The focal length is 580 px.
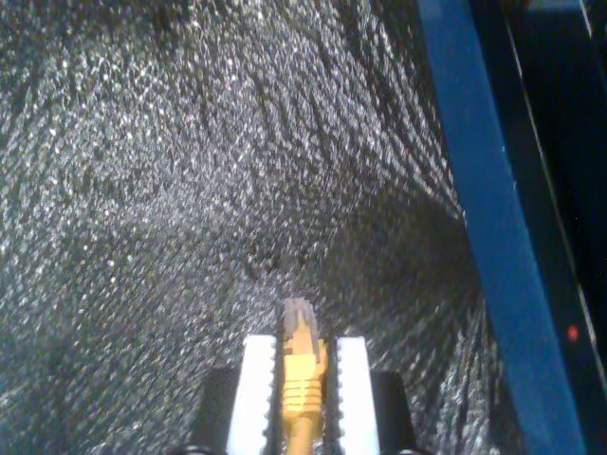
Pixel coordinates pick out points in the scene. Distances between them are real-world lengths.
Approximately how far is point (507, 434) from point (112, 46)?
40.2 cm

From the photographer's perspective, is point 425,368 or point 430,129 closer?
point 425,368

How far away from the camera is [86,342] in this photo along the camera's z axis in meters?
0.377

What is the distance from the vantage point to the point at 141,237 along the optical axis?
15.67 inches

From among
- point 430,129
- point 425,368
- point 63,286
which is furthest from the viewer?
point 430,129

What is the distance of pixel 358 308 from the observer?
42.1 centimetres

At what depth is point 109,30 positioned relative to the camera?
1.361ft

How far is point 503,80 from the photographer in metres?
0.485

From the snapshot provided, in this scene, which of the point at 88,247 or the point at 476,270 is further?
the point at 476,270

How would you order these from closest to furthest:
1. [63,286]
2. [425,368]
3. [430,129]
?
[63,286] < [425,368] < [430,129]

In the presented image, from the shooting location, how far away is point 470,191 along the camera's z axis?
18.13 inches

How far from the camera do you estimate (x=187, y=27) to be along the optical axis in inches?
16.89

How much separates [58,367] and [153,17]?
25.2 centimetres

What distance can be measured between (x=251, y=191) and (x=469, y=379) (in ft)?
0.698

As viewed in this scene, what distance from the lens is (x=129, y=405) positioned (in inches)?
14.76

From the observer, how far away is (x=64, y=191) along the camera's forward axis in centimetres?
39.2

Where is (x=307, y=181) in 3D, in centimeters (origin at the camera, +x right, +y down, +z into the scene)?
(-0.2, -3.3, 43.3)

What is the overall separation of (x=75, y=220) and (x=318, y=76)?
20.6 cm

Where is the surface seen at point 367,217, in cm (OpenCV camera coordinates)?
(4.3, -0.6, 43.8)

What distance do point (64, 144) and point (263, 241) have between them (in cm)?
15.1

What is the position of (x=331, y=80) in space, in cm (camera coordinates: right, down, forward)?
(1.6, -11.3, 44.9)

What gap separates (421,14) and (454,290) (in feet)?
0.744

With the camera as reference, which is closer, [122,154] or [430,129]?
[122,154]
